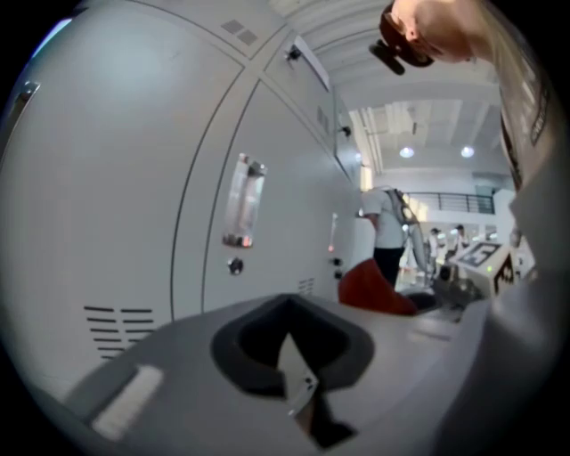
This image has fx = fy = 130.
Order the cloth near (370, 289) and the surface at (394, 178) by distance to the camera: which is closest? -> The cloth near (370, 289)
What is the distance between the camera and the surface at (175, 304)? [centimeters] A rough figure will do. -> Roughly 10 cm
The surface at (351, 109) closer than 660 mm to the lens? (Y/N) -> N
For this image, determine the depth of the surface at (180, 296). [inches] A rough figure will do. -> Roughly 4 in
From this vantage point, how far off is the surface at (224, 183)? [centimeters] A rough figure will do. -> Roughly 13 cm
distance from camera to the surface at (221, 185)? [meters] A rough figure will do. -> Roughly 0.13 m
